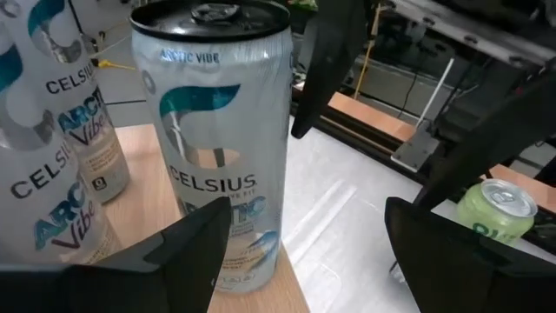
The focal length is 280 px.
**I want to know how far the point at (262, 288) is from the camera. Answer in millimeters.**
179 mm.

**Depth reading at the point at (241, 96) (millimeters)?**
90 mm.

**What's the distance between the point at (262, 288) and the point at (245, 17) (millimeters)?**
155 mm.

